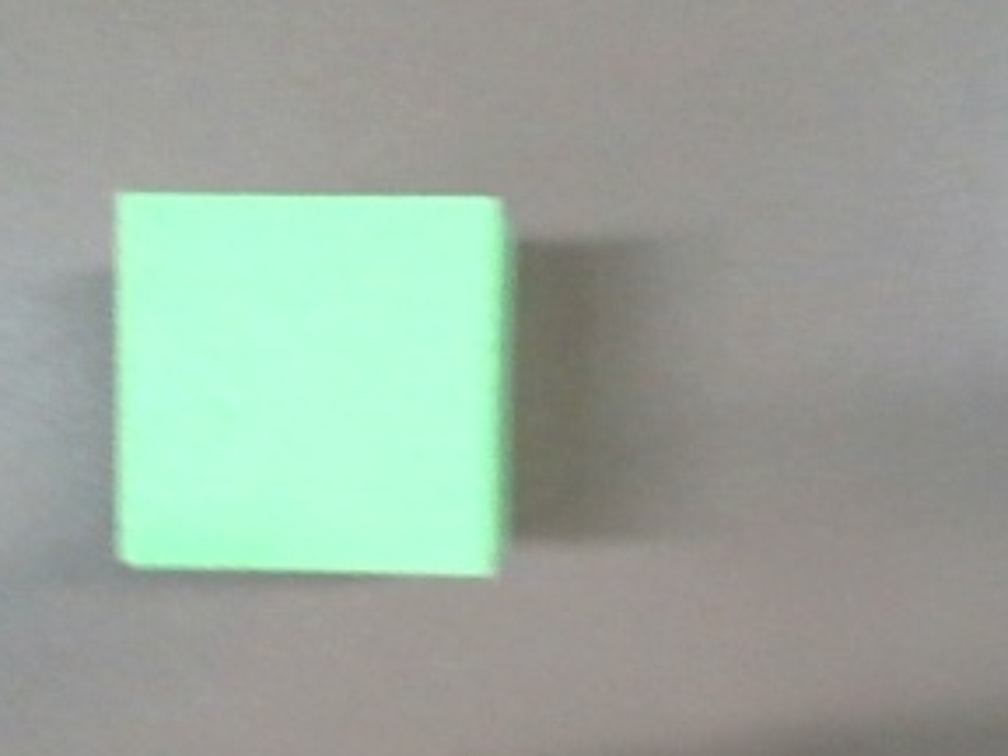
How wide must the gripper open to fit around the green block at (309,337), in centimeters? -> Around 6 cm.
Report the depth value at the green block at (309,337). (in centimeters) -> Around 22 cm.
